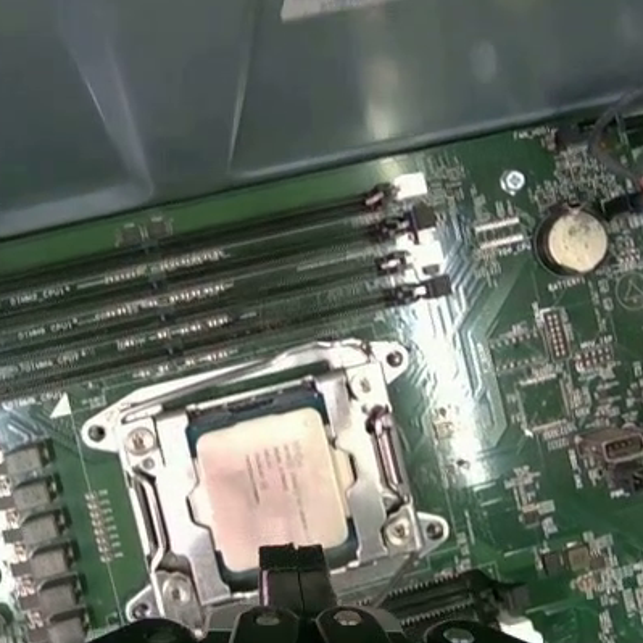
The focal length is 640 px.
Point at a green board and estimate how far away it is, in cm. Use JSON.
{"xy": [534, 356], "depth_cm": 20.6}
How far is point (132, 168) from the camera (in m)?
0.161
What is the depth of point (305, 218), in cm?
19.8
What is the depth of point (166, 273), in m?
0.194
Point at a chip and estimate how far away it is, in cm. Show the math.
Location: (268, 489)
Edges: (194, 510), (342, 469)
Size in the image = √((342 − 194)² + (510 − 469)²) = 154 px
Real size ≈ 4.6 cm
Distance = focal length × real size ÷ size in the image = 640 × 4.6 ÷ 154 = 19.1 cm
